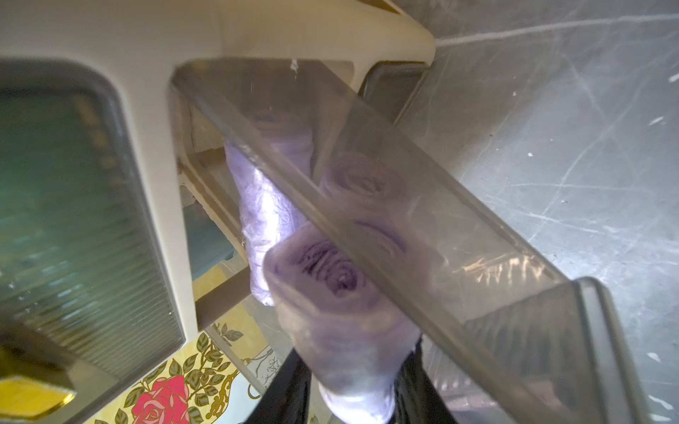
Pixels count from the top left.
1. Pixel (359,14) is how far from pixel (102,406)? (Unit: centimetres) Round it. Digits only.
23
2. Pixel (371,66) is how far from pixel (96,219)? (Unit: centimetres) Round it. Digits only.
11
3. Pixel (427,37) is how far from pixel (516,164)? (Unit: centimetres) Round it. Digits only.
9
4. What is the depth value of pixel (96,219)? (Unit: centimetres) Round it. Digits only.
6
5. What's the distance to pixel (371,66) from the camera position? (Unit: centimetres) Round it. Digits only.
10
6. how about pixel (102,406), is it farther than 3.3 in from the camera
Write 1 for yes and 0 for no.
1
